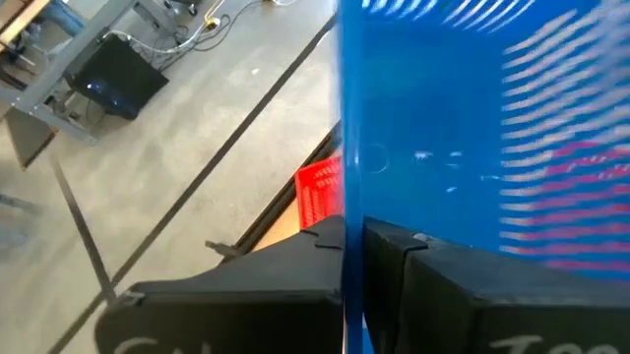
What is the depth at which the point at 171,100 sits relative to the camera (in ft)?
7.557

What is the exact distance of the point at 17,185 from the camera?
8.973 ft

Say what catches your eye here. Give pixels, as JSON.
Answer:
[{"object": "blue basket", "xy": [346, 187]}]

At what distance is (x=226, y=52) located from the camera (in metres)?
2.269

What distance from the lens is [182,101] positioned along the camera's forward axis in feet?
7.347

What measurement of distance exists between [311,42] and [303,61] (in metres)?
0.141

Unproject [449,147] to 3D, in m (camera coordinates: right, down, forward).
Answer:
(0.076, -0.018, 0.182)

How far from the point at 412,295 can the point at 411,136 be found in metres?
0.138

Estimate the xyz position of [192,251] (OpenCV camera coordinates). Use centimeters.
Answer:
(-64.0, 36.7, 162.4)

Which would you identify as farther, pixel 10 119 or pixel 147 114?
pixel 10 119

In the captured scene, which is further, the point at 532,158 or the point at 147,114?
the point at 147,114

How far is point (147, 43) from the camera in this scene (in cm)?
254.1

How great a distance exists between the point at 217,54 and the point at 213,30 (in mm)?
309

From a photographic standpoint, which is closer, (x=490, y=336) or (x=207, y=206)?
(x=490, y=336)

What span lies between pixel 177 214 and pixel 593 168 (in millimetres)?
1875

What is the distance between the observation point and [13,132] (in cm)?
321.2

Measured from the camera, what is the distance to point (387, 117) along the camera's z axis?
0.603 ft

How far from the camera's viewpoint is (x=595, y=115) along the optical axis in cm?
16.8
